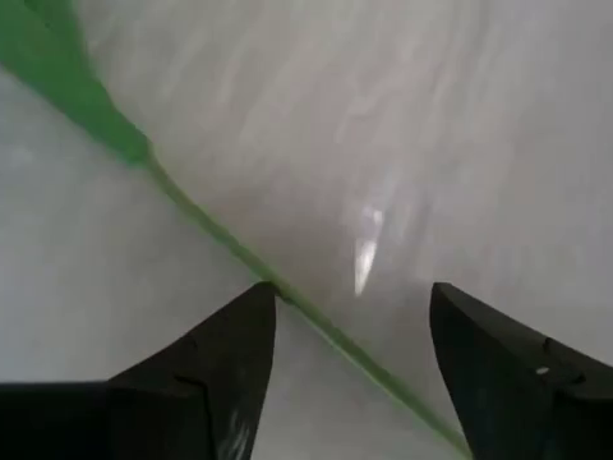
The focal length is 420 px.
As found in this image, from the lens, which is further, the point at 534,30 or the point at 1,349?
the point at 534,30

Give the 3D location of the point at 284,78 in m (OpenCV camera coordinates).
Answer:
(-0.007, -0.049, 0.134)

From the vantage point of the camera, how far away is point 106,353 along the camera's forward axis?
0.401ft

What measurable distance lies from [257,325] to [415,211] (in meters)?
0.070

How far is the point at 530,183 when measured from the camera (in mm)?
135

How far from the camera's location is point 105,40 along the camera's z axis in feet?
0.434

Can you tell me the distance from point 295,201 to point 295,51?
0.050 metres

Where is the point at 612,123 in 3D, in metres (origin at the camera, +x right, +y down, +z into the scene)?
(0.105, -0.037, 0.139)

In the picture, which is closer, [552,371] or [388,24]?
[552,371]

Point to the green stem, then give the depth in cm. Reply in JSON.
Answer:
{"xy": [210, 230], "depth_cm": 12.8}

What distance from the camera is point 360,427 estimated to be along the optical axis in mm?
124

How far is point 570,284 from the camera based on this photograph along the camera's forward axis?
0.435ft

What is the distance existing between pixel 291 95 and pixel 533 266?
3.78 inches

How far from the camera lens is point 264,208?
129 millimetres

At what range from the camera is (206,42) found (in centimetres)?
13.4

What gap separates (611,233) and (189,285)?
0.454 feet

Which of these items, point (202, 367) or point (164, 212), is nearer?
point (202, 367)

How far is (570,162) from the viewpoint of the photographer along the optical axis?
0.449ft
